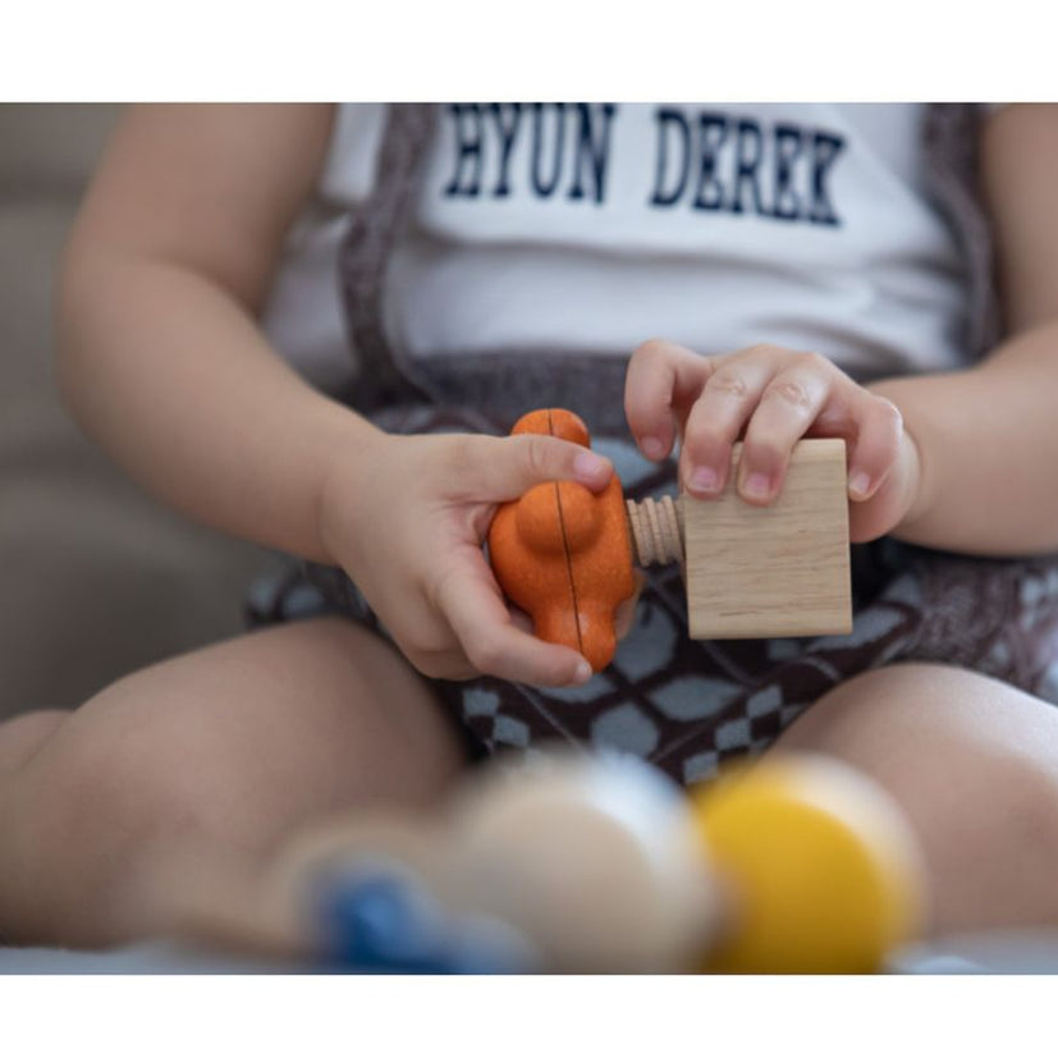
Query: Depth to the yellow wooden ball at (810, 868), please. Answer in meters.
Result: 0.445 meters.
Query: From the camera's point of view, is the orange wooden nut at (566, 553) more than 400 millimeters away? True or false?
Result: True.
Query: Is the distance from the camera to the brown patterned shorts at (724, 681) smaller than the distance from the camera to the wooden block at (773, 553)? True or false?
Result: False.
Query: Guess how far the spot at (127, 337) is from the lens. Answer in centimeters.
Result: 75.0 centimeters.
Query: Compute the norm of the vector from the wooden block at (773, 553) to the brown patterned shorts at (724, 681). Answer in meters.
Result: 0.129 meters.
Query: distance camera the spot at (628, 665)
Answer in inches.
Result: 26.3 inches.
